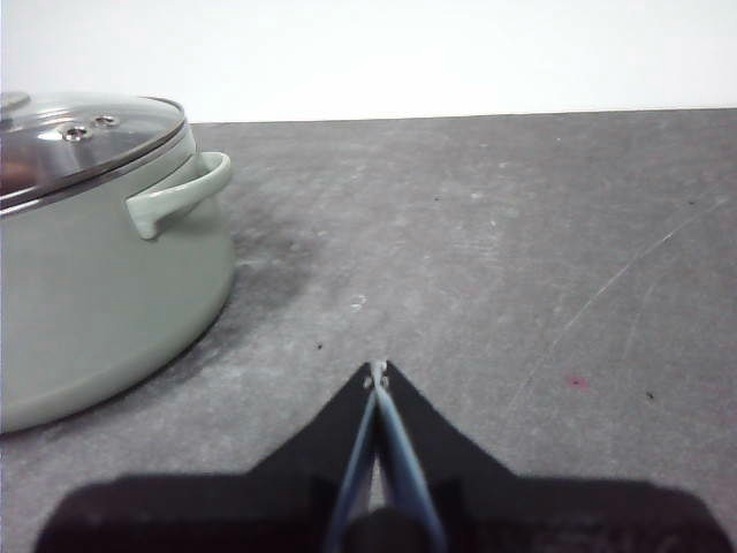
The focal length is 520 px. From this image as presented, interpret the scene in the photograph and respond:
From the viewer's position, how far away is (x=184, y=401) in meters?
0.315

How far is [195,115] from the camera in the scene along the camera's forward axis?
88.6 cm

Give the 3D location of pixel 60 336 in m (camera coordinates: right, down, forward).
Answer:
(-0.163, 0.032, 0.269)

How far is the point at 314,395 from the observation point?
307 millimetres

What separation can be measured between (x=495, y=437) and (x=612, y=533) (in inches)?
8.84

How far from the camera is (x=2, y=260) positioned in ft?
0.798

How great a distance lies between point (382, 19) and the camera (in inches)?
28.11

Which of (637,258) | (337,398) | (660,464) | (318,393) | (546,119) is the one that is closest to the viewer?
(337,398)

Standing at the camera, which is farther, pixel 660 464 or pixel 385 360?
pixel 385 360

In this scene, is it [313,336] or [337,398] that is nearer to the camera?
[337,398]

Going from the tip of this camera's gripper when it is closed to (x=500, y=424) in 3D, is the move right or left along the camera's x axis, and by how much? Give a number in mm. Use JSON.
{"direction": "right", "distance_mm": 64}

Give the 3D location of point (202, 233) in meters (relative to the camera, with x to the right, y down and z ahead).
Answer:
(-0.111, -0.026, 0.327)

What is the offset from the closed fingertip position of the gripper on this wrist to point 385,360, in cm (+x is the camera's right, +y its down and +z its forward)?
(0.5, 2.8, 19.3)

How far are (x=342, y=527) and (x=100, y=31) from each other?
0.986 m

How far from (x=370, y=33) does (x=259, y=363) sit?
1.838 ft

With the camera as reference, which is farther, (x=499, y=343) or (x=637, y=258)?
(x=637, y=258)

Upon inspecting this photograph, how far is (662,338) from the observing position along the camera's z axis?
0.314 metres

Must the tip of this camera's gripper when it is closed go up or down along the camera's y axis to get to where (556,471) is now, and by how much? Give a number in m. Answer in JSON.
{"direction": "down", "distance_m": 0.067}

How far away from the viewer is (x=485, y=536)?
2.07 inches

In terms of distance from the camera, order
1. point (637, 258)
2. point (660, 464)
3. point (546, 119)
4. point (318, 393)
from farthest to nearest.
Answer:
point (546, 119), point (637, 258), point (318, 393), point (660, 464)

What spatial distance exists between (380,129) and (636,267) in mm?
456

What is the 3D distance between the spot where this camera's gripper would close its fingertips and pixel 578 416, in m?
0.179

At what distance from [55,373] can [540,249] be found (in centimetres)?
33.9

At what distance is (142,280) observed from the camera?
0.954 ft

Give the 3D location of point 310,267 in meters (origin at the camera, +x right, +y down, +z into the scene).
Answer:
(-0.057, -0.006, 0.436)

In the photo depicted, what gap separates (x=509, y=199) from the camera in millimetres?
500

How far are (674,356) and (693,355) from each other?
1.1 centimetres
